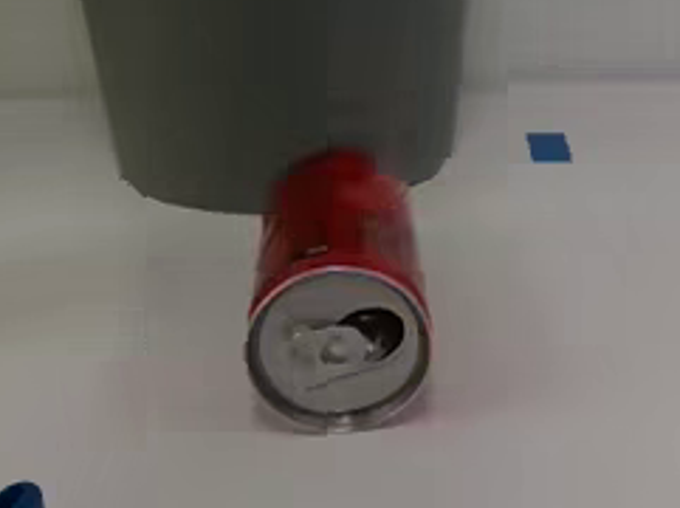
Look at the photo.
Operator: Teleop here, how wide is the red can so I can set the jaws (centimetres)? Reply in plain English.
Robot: Maybe 4.6 cm.
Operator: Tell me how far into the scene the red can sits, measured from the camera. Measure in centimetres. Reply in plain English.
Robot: About 30.7 cm.
